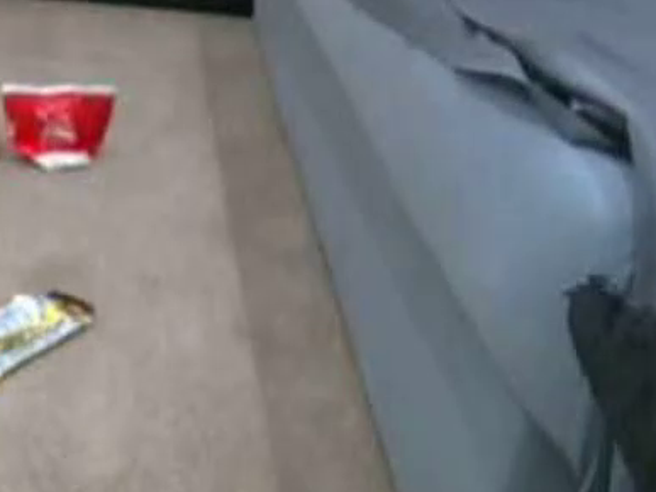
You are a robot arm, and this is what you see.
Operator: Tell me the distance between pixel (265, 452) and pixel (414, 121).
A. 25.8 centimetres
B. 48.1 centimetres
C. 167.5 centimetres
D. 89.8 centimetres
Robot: A
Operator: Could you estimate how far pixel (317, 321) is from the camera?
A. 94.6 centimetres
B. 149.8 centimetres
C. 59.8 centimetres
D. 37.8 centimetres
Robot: A
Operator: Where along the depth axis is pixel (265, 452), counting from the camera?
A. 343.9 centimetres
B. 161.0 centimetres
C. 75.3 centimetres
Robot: C
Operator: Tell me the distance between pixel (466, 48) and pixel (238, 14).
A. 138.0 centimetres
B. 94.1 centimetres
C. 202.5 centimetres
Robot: A
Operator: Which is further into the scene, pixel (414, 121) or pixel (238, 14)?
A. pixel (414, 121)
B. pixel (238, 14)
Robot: B
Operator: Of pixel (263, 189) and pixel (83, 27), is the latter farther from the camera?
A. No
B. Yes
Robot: B
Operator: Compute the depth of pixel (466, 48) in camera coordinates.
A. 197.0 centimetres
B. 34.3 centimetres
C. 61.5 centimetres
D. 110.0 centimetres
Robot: C
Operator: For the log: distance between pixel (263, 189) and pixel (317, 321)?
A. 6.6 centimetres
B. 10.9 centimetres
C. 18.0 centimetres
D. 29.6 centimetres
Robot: D
